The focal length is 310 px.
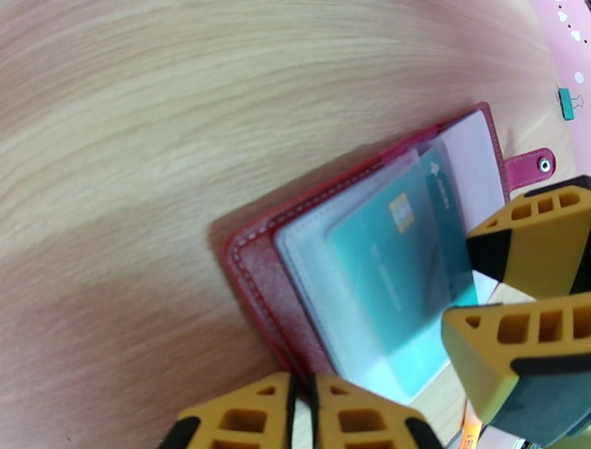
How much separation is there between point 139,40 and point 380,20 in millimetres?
93

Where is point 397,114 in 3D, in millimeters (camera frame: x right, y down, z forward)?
(38, -44, 108)

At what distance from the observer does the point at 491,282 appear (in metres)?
0.145

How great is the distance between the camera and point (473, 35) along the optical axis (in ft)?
0.468

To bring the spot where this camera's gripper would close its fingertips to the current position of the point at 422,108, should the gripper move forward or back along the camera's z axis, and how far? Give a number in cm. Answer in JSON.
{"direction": "forward", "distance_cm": 2.5}

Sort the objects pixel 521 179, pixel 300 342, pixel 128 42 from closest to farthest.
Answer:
pixel 128 42 < pixel 300 342 < pixel 521 179

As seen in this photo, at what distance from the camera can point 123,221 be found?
0.217 ft

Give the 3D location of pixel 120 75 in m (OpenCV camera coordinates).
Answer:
(-0.045, -0.039, 0.061)

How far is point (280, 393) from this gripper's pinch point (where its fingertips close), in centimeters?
1.8

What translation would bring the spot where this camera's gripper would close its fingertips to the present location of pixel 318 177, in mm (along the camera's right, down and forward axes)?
(4, -64, 2)

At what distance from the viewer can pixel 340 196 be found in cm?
8.7

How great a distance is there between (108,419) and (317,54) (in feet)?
0.428

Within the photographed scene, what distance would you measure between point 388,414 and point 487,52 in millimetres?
217

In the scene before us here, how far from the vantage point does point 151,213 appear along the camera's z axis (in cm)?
7.0

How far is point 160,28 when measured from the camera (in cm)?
6.4

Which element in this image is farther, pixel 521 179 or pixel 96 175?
pixel 521 179

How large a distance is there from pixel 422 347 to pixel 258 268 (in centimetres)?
7.4

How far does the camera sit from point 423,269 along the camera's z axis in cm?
10.3

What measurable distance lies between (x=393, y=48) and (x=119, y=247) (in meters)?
0.120

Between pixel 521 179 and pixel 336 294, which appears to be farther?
pixel 521 179

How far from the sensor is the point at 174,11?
2.54 inches

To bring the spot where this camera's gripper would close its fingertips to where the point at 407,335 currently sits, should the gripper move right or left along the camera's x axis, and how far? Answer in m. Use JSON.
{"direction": "right", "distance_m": 0.037}

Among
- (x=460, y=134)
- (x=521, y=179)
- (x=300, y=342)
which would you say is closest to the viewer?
(x=300, y=342)

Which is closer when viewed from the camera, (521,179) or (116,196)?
(116,196)

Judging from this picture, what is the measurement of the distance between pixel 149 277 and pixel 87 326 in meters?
0.023

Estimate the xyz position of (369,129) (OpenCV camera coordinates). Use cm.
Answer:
(2.4, -3.4, 10.1)

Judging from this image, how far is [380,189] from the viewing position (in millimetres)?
93
